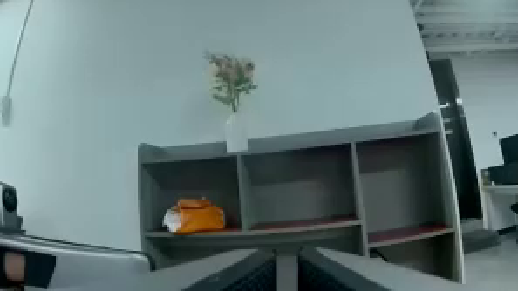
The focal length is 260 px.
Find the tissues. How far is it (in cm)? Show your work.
Pixel: (196, 216)
Edge pixels: (164, 216), (224, 216)
Span in the image = 224 - 164 = 60 px
Real span ~ 16.7 cm
Depth = focal length * real span / span in the image = 260 * 16.7 / 60 = 72.4 cm
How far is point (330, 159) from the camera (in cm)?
81.3
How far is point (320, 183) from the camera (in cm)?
79.6
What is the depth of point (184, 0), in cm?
99.6
